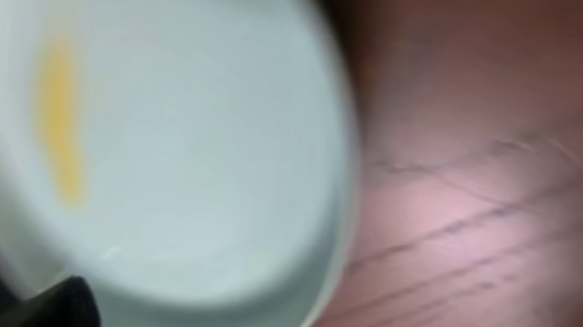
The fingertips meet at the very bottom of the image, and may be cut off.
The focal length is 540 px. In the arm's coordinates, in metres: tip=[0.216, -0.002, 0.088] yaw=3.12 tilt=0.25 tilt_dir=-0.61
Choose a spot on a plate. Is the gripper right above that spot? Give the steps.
Plate: at (130, 94)
Spot straight below the gripper: (398, 137)
Offset right in the picture ≈ -0.101 m
Offset up in the picture ≈ 0.011 m
Picture right, in the arm's axes = (cos(yaw), sin(yaw)) = (cos(3.12), sin(3.12)) = (-1.000, 0.022)
Picture up, in the arm's axes = (-sin(yaw), cos(yaw)) = (-0.022, -1.000)
Move = offset right × picture right + offset up × picture up = -0.101 × (-1.000, 0.022) + 0.011 × (-0.022, -1.000) = (0.101, -0.013) m
Target = tip + move = (0.216, -0.002) + (0.101, -0.013) = (0.317, -0.015) m
Distance to move = √(0.101² + (-0.013)²) = 0.102 m
Lined up (within 0.02 m)? 0.102 ≥ 0.02, so no
